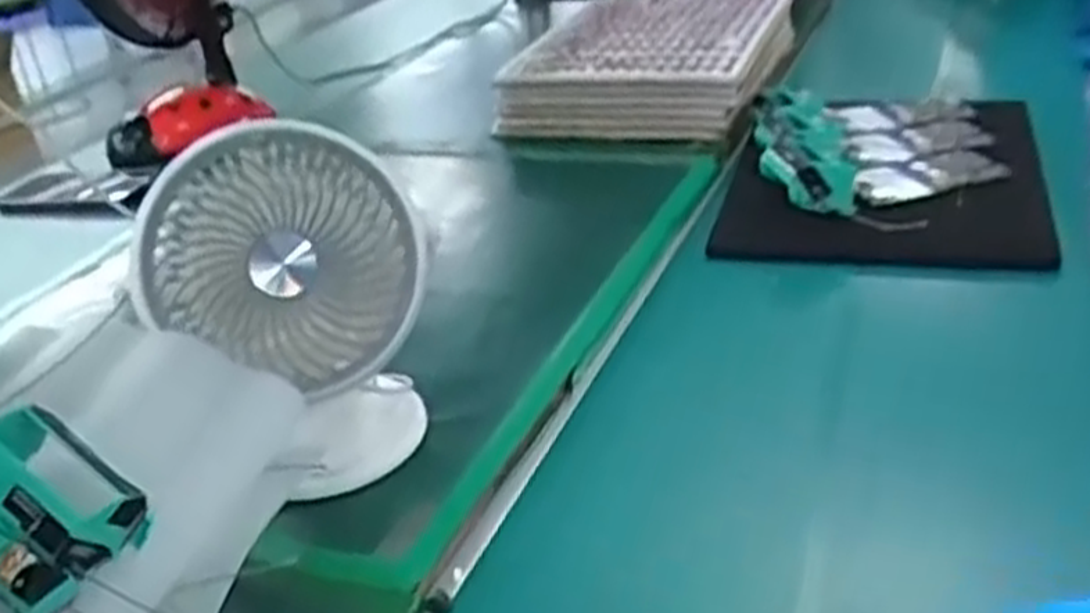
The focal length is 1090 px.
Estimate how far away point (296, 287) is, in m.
0.512
